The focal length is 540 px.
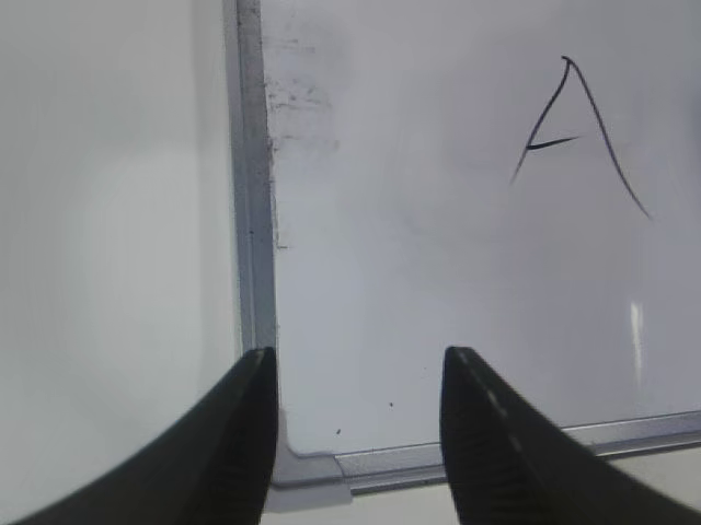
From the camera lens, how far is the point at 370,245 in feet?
0.842

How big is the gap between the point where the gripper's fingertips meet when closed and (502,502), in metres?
0.045

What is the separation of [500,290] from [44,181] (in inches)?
8.45

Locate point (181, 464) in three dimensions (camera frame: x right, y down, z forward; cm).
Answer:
(-2.3, 3.0, 7.3)

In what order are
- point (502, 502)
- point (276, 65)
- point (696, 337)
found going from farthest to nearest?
1. point (696, 337)
2. point (276, 65)
3. point (502, 502)

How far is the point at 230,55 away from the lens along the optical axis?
0.838 feet

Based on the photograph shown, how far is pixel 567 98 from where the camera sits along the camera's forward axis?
289mm

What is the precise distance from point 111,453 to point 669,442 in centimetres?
26.8

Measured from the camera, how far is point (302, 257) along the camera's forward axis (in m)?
0.249

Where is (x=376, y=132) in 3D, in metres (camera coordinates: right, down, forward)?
(0.013, -0.055, 0.264)

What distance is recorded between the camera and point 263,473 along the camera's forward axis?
105mm

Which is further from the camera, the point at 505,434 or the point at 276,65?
the point at 276,65

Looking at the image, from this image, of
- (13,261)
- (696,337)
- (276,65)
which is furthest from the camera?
(696,337)

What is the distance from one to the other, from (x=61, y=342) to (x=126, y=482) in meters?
0.185

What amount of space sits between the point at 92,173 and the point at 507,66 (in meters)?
0.210

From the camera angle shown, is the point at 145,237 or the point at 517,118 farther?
the point at 517,118

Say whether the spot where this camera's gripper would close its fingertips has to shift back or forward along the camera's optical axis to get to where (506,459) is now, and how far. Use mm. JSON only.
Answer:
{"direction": "back", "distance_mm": 42}

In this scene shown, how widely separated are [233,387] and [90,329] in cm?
16.3

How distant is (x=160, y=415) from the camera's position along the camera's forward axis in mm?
233

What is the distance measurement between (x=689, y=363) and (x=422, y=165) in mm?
177

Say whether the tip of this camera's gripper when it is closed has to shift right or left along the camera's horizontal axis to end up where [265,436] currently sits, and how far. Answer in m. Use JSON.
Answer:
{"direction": "left", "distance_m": 0.019}

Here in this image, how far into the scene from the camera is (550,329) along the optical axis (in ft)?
0.891

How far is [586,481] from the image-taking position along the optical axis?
0.229 ft

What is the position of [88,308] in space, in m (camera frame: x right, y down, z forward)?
(-0.112, 0.028, 0.232)

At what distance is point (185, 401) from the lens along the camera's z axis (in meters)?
0.236

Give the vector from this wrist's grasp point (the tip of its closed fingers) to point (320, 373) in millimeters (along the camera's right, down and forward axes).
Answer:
(-16, 23, 125)
